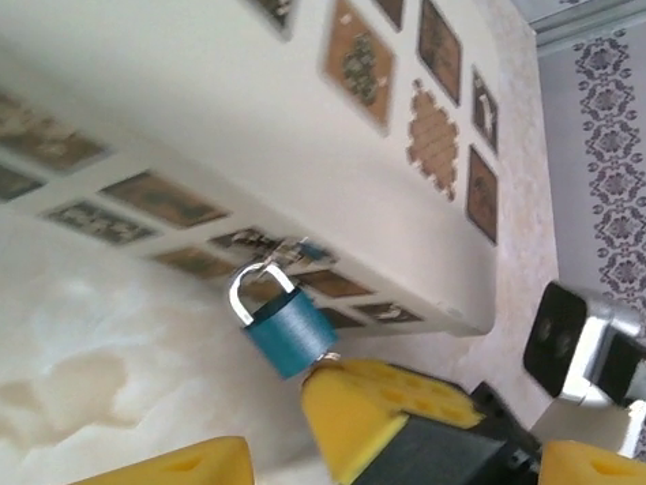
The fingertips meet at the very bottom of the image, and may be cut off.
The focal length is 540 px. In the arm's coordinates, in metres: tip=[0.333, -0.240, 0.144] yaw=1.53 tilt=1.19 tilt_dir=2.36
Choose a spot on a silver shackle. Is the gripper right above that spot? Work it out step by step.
Silver shackle: pixel (254, 292)
Going straight down, the gripper lands at: (23, 449)
Gap right in the picture ≈ 0.069 m
Gap up in the picture ≈ 0.062 m
Picture right, in the arm's axes = (cos(yaw), sin(yaw)) = (cos(1.53), sin(1.53)) = (0.041, 0.999)
Picture up, in the arm's axes = (-sin(yaw), cos(yaw)) = (-0.999, 0.041)
Move = gap right × picture right + gap up × picture up = 0.069 × (0.041, 0.999) + 0.062 × (-0.999, 0.041) = (-0.059, 0.071) m
Goal = tip + move = (0.333, -0.240) + (-0.059, 0.071) = (0.274, -0.169) m
Distance to move = √((-0.059)² + 0.071²) = 0.092 m
Lined up (within 0.02 m)? 0.092 ≥ 0.02, so no
